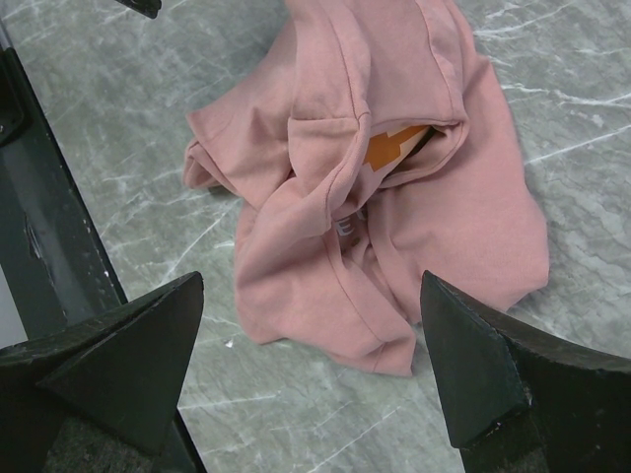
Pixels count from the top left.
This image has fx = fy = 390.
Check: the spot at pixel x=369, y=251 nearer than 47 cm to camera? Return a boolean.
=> True
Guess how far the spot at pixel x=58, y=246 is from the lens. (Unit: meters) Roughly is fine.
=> About 0.39 m.
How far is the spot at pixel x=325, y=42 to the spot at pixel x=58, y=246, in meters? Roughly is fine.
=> About 0.35 m.
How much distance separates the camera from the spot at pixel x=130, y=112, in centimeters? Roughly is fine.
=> About 39 cm.
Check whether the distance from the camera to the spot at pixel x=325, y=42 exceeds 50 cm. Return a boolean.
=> False
